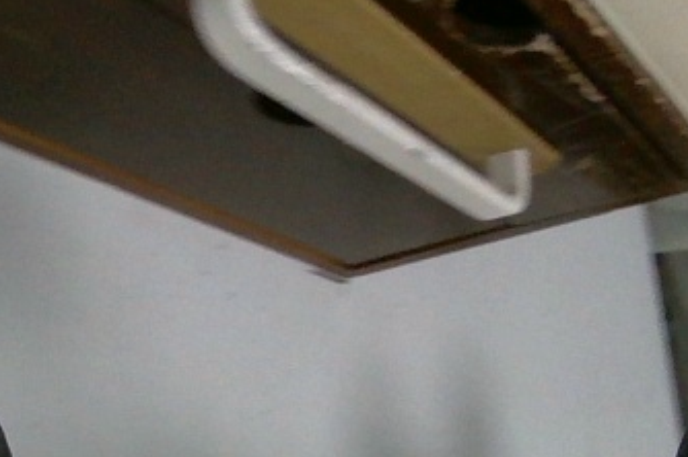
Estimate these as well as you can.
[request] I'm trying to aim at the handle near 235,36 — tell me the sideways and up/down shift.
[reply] left 1.2 centimeters / up 1.4 centimeters
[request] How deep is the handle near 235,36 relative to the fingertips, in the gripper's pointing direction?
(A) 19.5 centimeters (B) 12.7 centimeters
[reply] B
